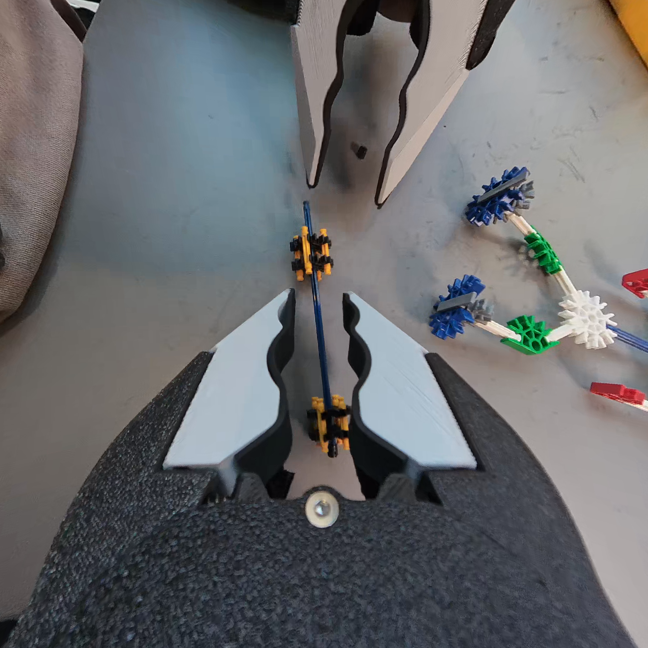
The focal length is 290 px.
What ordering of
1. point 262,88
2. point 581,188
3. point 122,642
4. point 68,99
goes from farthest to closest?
1. point 581,188
2. point 262,88
3. point 68,99
4. point 122,642

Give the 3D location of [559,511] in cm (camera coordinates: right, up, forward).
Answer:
(4.6, -3.6, 5.6)

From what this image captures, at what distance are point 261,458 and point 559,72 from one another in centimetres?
34.3

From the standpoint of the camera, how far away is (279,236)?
171 millimetres

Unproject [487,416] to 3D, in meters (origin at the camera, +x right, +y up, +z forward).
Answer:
(0.042, -0.024, 0.074)

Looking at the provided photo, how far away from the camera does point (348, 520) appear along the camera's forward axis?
1.97 inches

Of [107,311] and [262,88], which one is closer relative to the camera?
[107,311]

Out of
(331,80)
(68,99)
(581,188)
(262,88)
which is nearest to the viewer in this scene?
(331,80)

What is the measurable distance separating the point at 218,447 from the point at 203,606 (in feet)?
0.10

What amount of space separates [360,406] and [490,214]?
0.530 ft

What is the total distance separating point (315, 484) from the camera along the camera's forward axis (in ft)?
0.51

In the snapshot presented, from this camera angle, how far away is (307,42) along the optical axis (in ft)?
0.41

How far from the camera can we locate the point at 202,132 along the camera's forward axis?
17.2cm

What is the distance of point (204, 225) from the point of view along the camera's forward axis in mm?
164

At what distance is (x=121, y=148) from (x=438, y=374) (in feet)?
0.67

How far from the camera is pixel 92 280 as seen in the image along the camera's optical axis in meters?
0.15

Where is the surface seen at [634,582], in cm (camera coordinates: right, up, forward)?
(19.0, -15.8, 17.6)

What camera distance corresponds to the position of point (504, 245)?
19.7 centimetres

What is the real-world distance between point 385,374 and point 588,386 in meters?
0.19

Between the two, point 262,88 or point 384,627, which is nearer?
point 384,627

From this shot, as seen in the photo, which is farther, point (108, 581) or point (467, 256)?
point (467, 256)

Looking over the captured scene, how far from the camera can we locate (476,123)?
0.681 ft

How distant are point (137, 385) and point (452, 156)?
0.797 ft
